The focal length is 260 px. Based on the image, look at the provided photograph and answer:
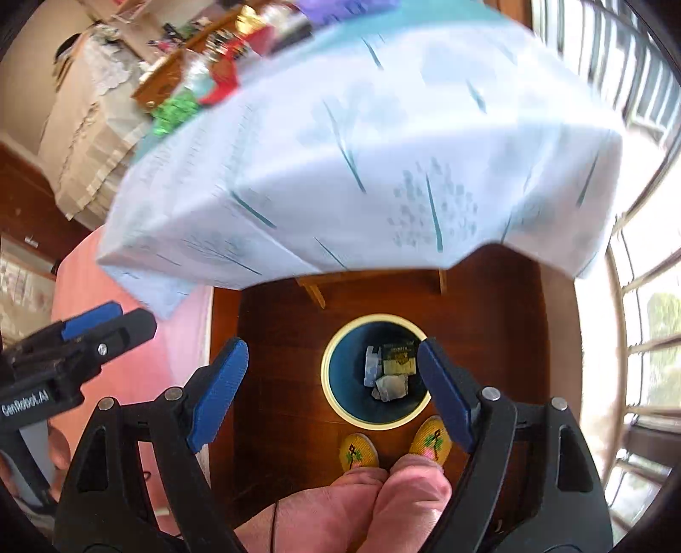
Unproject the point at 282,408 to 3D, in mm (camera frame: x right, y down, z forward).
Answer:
(-171, 479, 790)

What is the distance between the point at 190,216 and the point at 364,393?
62.0 centimetres

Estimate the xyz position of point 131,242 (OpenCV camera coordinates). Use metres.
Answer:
(-0.243, -0.030, 0.247)

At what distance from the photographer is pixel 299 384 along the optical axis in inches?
31.60

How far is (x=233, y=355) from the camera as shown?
0.11 meters

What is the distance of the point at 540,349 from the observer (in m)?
0.56

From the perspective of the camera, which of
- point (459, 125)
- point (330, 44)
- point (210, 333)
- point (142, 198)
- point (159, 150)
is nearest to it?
point (459, 125)

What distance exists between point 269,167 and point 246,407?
926mm

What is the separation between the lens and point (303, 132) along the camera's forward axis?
175 millimetres

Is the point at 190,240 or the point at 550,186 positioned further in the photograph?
the point at 190,240

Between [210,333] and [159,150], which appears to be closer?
[159,150]

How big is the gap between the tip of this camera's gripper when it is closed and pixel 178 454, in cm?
9.2

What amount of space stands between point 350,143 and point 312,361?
2.522 ft

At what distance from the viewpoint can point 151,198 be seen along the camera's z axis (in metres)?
0.26

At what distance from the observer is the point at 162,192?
24.4 centimetres

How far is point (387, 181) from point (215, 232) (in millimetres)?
159

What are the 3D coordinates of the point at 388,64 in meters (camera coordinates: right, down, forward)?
(0.048, -0.176, 0.173)

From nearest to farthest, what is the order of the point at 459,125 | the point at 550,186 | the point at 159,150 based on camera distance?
1. the point at 459,125
2. the point at 550,186
3. the point at 159,150

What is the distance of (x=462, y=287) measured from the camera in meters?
0.72

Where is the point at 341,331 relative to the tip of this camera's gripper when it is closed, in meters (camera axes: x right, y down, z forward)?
(0.018, 0.097, 0.408)

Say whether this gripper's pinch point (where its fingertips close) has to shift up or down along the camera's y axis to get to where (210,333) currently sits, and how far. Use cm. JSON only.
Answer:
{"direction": "down", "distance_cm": 14.3}

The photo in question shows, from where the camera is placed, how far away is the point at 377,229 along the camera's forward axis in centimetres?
22.3

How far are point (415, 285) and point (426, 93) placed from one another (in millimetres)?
680

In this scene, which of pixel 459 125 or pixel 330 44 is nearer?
pixel 459 125

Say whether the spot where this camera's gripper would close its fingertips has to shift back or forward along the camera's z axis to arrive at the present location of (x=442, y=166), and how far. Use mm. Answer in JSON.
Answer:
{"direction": "forward", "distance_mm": 24}

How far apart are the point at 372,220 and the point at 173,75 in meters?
1.13

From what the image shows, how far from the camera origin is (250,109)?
22.7 cm
